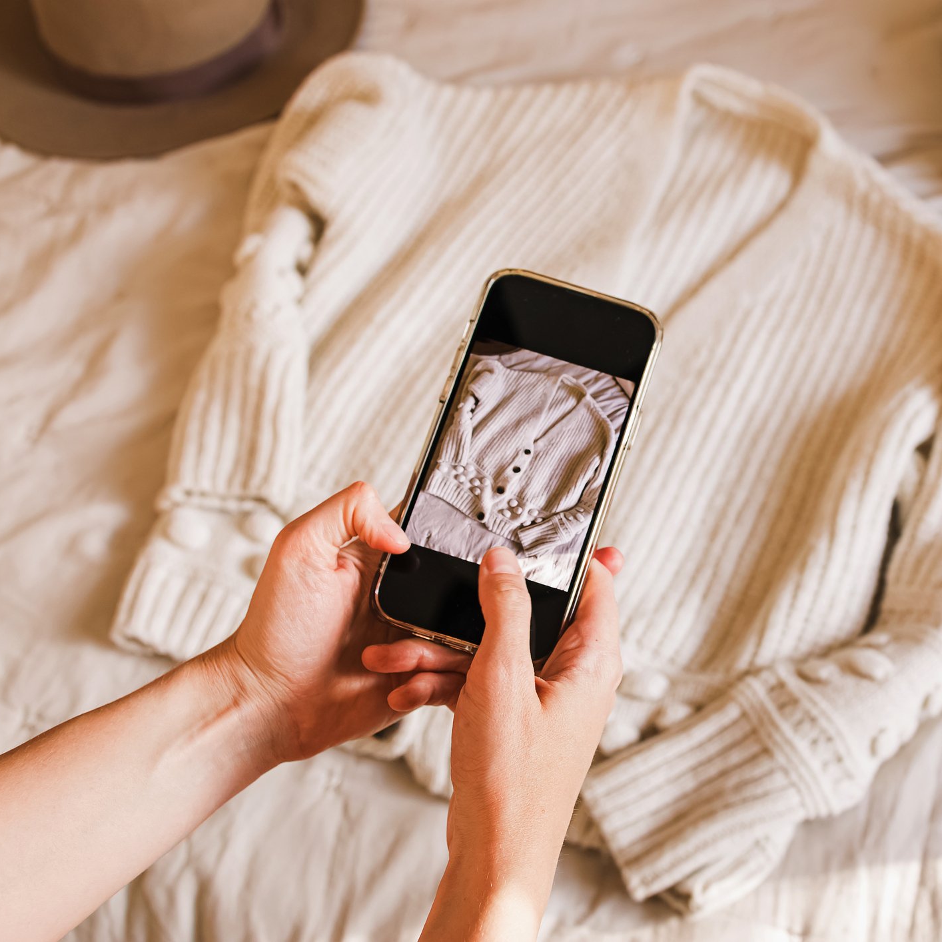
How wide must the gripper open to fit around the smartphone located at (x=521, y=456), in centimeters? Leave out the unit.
7.8
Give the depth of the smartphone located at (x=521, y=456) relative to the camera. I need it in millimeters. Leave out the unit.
505
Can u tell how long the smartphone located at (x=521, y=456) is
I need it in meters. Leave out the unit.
0.159
